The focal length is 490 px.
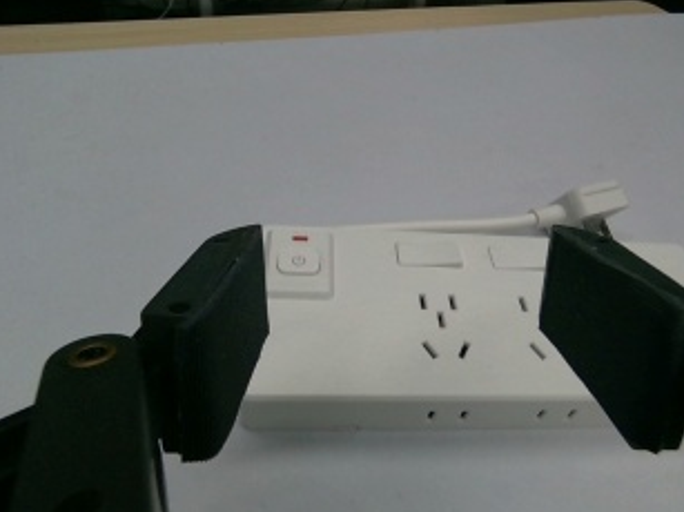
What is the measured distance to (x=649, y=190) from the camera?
0.31 m

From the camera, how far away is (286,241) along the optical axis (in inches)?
8.51

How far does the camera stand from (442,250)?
22.0 cm

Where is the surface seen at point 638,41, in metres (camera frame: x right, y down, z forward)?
(0.313, -0.227, 0.487)

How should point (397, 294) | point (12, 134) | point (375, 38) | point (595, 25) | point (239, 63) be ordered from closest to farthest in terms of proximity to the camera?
point (397, 294) → point (12, 134) → point (239, 63) → point (375, 38) → point (595, 25)

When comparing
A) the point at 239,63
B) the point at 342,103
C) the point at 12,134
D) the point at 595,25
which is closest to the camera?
the point at 12,134

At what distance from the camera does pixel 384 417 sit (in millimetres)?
181

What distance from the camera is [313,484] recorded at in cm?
17.4

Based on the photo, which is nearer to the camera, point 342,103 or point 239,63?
point 342,103

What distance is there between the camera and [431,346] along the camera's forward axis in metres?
0.19

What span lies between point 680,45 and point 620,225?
35.1 centimetres

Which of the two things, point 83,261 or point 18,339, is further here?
point 83,261

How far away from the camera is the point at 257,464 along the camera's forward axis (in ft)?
0.58

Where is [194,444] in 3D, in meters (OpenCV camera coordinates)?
(-0.022, 0.029, 0.075)

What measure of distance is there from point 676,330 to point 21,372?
21.9 centimetres

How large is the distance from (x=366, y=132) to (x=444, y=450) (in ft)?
0.71

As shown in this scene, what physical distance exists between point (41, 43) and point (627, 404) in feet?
1.67

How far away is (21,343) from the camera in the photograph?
20.5 cm

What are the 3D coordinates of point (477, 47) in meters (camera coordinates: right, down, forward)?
(0.126, -0.192, 0.438)

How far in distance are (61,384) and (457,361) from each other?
0.474 ft

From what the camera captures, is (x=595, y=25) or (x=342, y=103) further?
(x=595, y=25)

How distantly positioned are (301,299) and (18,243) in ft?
0.48

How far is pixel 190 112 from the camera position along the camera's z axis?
0.33 m
